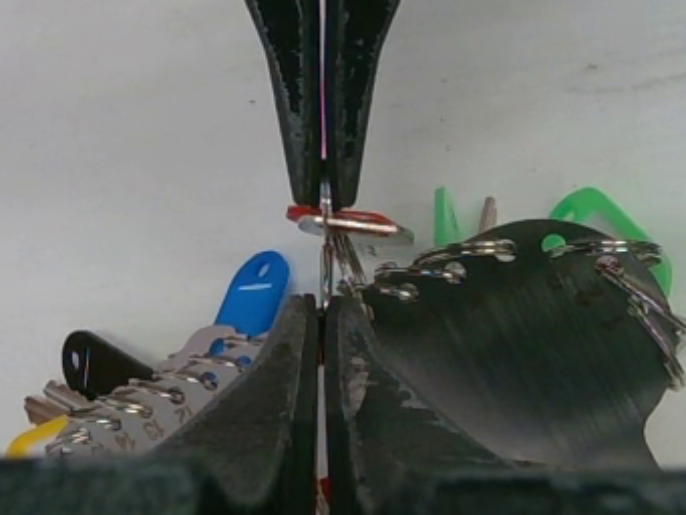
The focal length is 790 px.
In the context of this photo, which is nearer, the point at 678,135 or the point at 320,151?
the point at 320,151

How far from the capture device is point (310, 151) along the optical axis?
141 mm

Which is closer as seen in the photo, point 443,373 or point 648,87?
point 443,373

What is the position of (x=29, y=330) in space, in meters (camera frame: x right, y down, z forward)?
(-0.103, 0.024, 0.258)

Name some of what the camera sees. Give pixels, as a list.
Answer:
- small ring [326, 266]

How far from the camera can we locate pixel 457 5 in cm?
23.8

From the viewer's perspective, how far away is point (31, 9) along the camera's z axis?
1.054ft

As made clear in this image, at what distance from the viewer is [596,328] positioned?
0.136 meters

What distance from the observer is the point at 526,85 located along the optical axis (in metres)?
0.219

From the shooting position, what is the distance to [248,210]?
241mm

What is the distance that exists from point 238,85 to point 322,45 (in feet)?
0.459

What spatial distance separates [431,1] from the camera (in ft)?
0.794

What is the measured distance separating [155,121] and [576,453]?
0.185 meters

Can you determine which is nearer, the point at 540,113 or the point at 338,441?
the point at 338,441

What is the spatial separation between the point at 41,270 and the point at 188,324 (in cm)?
6.6

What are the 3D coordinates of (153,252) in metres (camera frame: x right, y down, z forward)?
(-0.060, -0.002, 0.249)

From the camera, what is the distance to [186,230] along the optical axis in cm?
24.8
